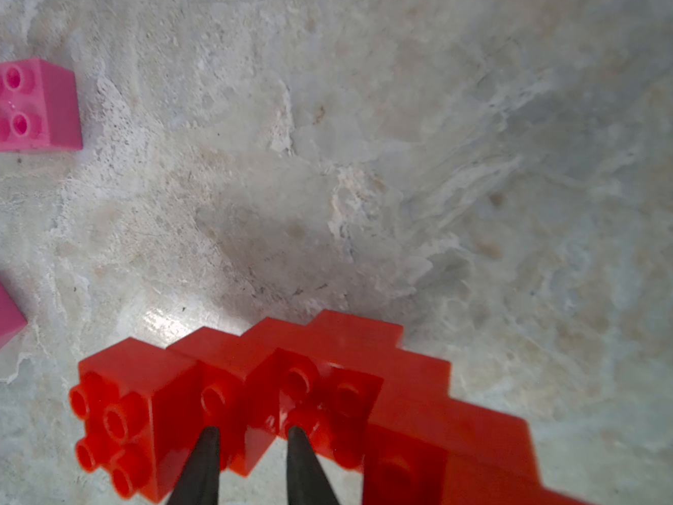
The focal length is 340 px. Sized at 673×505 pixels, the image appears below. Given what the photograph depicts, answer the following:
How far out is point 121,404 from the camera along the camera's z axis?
0.239 ft

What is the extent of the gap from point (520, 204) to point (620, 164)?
1.17 inches

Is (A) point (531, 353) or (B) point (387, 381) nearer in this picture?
(B) point (387, 381)

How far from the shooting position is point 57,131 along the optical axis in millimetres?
119

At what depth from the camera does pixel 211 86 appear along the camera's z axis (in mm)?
129

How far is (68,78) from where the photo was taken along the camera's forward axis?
0.408 ft

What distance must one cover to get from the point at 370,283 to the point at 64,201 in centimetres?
14.4

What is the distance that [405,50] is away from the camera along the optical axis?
5.03 inches

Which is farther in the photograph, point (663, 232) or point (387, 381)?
point (663, 232)

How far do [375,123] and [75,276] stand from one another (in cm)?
15.1

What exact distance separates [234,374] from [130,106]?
0.377ft

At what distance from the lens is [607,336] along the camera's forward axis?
145 mm

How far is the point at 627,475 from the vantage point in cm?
15.4

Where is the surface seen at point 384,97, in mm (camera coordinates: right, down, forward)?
(16, -52, 130)

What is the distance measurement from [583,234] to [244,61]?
0.134 m

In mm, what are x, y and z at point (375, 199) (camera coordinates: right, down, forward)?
(13, -19, 137)

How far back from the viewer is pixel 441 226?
13.9 cm

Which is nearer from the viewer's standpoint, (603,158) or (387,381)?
(387,381)

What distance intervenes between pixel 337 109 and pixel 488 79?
5.0 cm

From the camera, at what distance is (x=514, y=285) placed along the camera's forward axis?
0.142 meters

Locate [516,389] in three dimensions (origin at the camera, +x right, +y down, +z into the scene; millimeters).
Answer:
(66, 49, 149)
